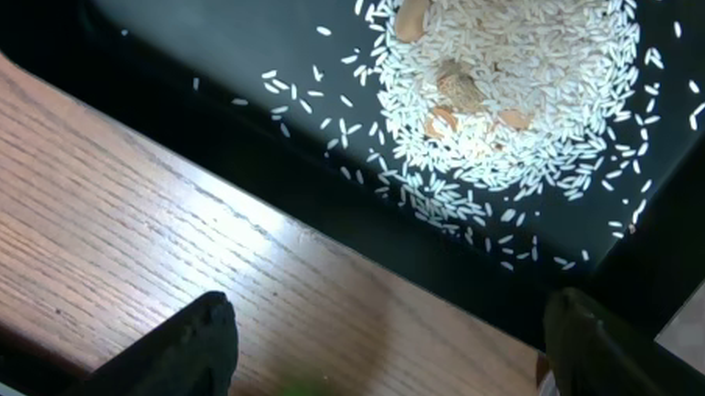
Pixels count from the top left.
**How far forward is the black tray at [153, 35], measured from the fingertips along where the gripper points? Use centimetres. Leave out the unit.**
12.8

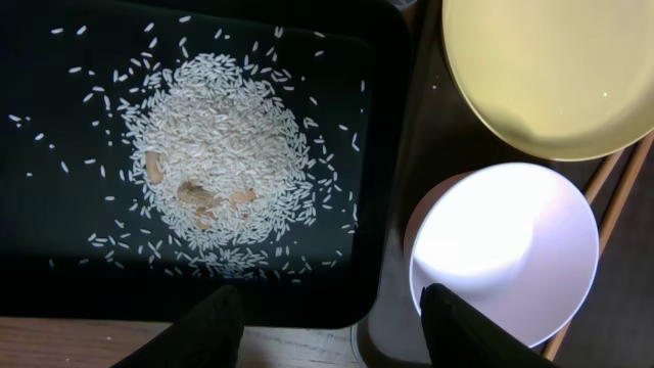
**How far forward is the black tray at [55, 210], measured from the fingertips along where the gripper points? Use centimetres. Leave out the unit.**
10.5

